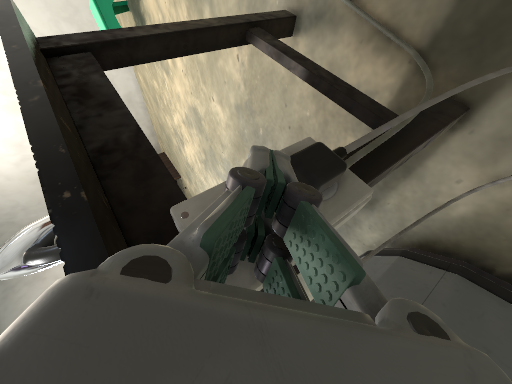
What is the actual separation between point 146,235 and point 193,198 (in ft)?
0.227

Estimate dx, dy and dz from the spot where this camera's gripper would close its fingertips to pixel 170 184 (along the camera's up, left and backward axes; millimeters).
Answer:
(11, 97, -109)

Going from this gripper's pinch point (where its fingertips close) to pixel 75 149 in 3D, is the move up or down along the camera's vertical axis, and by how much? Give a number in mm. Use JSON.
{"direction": "up", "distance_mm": 42}

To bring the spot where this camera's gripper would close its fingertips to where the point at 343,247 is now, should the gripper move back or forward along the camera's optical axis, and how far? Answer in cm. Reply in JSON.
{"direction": "back", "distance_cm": 6.7}

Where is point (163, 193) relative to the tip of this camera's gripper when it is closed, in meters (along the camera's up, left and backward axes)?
(0.001, 0.102, -0.102)

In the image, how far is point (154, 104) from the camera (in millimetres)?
2491

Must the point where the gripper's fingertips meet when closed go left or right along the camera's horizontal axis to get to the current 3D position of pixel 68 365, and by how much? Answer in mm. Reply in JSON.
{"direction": "left", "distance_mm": 22}

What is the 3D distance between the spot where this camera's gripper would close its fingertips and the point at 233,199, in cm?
6.1

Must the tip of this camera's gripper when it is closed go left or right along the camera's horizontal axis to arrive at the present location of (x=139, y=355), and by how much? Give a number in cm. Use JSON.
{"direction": "left", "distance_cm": 1.6}

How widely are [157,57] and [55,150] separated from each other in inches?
15.04

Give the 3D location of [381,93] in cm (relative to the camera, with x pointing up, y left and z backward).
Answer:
(23.1, -29.4, -50.2)

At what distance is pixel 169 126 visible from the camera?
2.373 metres

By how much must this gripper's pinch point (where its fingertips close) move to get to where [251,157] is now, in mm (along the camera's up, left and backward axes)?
(20, 4, 18)

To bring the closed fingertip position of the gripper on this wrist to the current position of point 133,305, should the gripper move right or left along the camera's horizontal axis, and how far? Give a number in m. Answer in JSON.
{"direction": "left", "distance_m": 0.019}

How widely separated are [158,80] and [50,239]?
1.907 meters

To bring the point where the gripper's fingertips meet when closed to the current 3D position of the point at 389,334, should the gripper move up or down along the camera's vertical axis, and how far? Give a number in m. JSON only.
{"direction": "down", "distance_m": 0.023}

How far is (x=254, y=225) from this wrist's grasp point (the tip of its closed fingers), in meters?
0.024

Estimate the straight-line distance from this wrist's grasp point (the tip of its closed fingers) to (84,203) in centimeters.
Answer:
12.0

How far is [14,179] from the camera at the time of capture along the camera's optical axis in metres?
2.633

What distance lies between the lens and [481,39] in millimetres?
348
